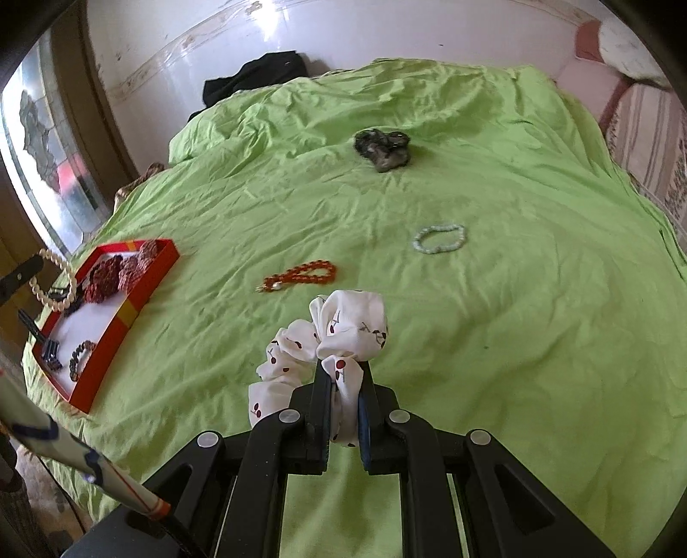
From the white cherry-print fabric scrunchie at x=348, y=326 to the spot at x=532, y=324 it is seventeen centimetres.
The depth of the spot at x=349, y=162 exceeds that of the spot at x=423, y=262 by eighteen centimetres.
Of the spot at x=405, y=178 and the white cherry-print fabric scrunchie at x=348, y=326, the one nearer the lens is the white cherry-print fabric scrunchie at x=348, y=326.
